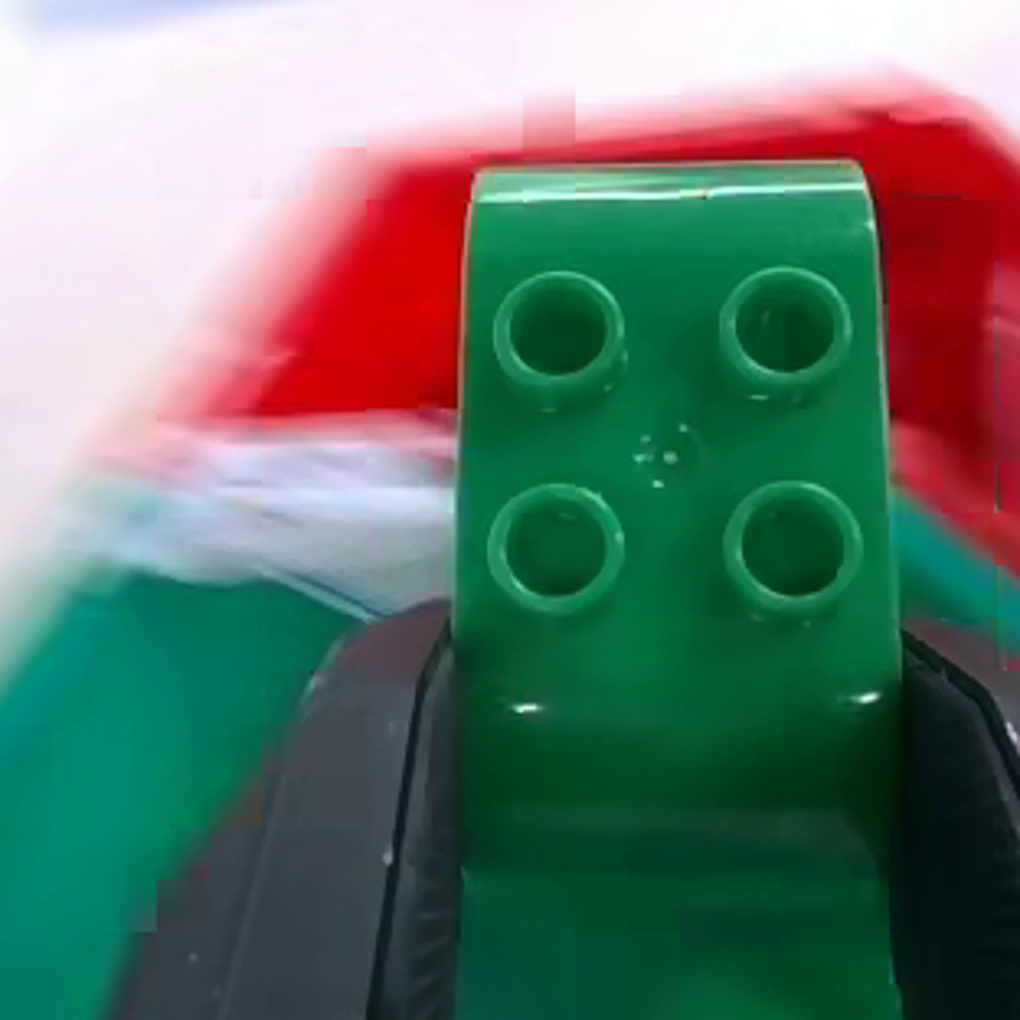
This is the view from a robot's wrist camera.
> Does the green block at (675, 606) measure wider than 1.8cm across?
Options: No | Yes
Yes
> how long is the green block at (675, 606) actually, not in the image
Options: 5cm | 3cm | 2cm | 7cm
5cm
